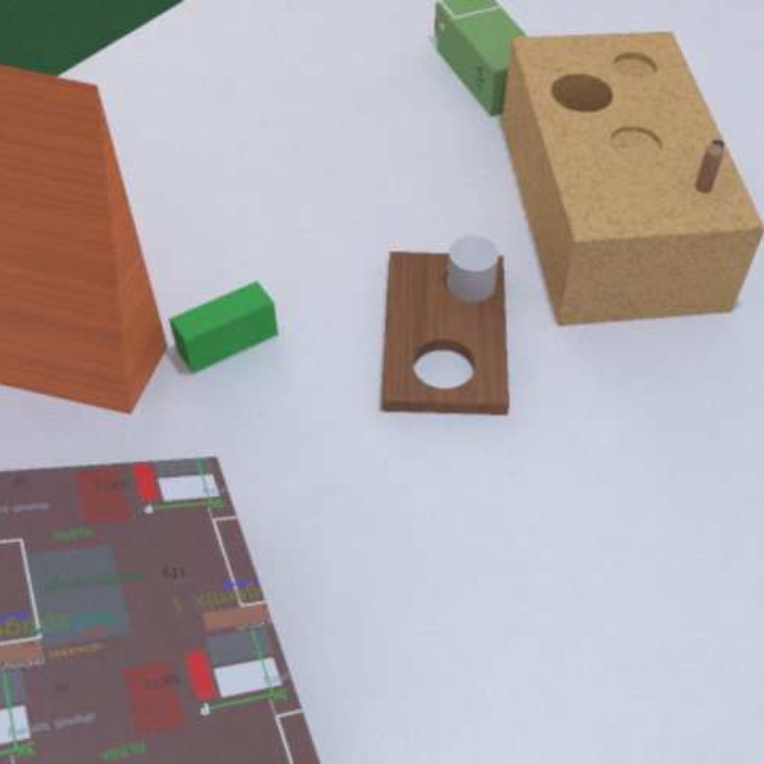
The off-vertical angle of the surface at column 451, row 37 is 0 deg.
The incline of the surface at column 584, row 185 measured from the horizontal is 0 deg.
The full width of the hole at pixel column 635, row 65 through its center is 0.024 m.
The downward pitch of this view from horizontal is 53 deg.
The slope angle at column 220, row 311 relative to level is 0 deg.
